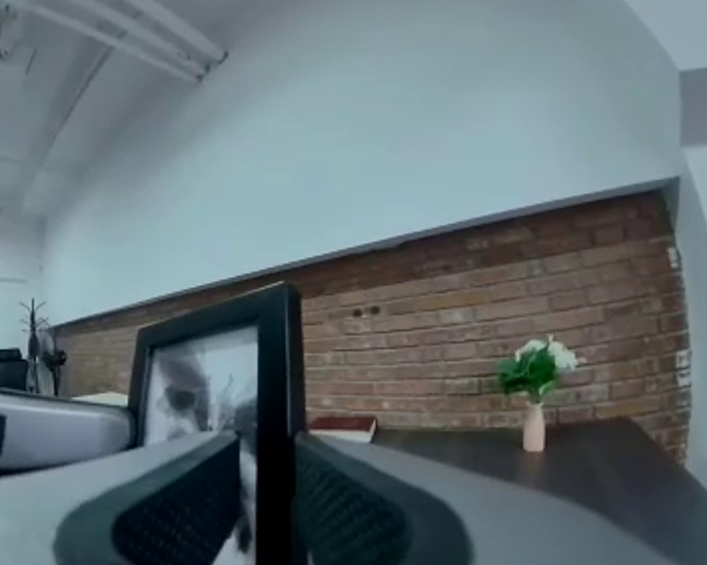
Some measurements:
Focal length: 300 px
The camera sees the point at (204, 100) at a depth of 1519 millimeters.
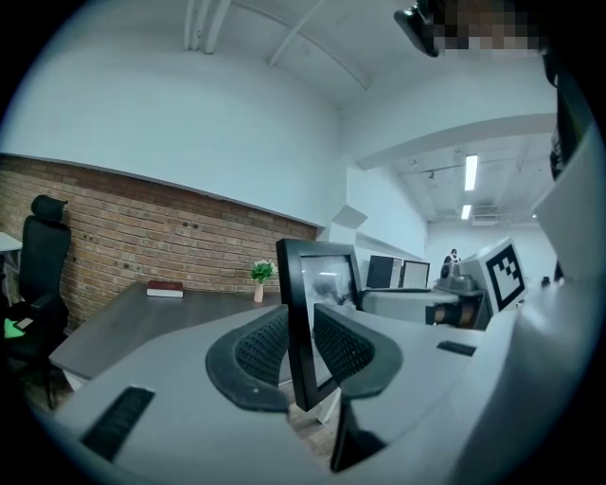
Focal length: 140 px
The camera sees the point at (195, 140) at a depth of 719 millimeters.
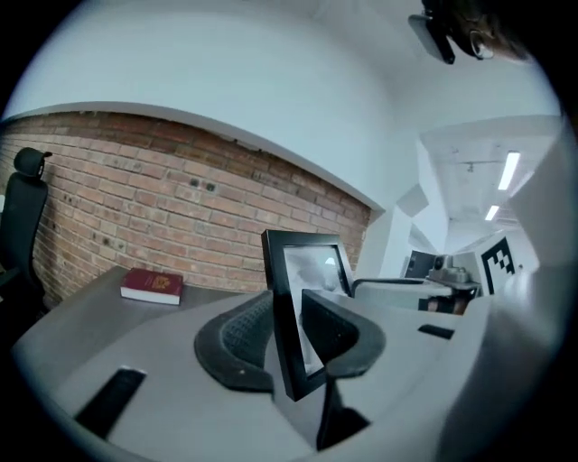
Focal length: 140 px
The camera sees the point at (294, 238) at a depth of 133 millimeters.
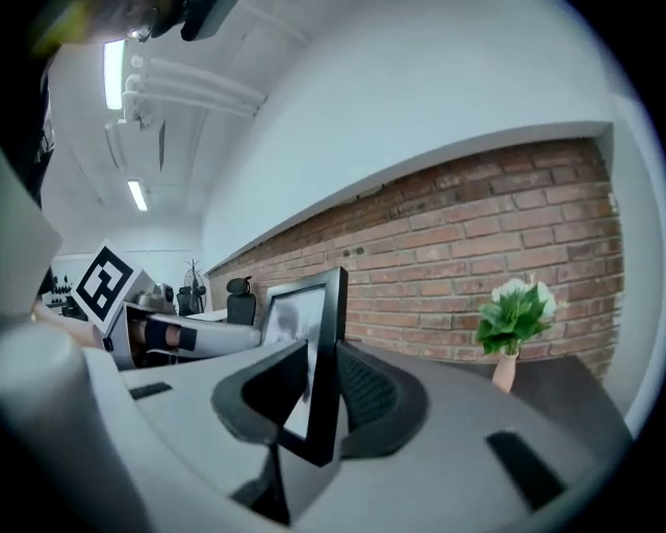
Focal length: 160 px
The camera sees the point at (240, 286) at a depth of 1327 millimeters.
